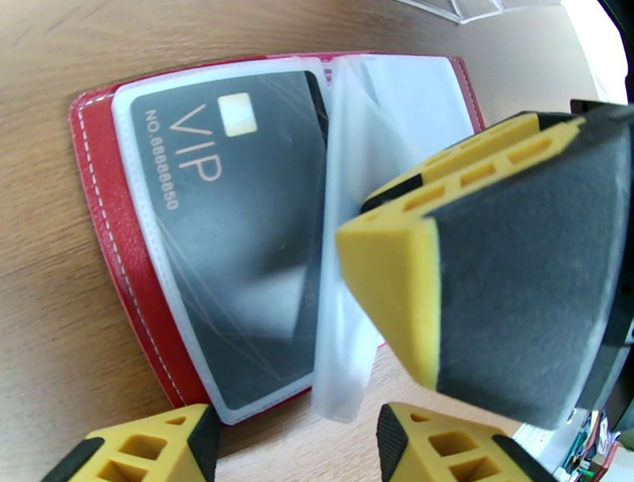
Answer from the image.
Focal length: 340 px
Query: One statement says the open red card holder seen at column 99, row 213 is right of the image centre; another says it is left. Which should be rejected, the first or the second?
Result: the first
Query: Scanning sideways across the image, starting from which edge, left or right, would the open red card holder seen at column 99, row 213 turn up sooner?
Result: left
